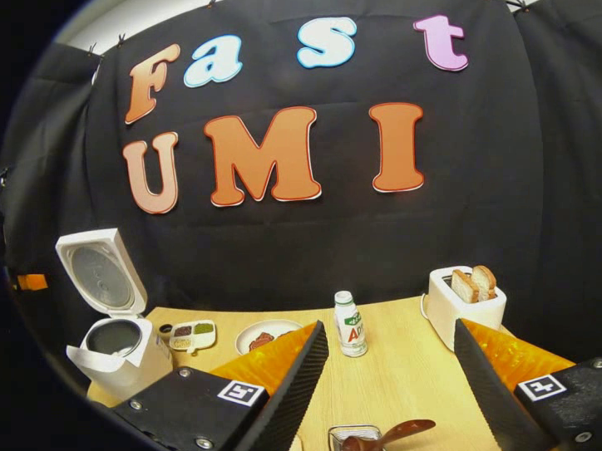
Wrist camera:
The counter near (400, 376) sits forty-two centimetres from the camera.
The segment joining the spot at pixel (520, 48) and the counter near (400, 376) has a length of one hundred twenty-nine centimetres.
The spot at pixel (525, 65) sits fifty-five centimetres from the camera.
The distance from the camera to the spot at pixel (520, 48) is fifty-two centimetres.
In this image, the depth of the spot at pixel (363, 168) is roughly seventy-four centimetres.
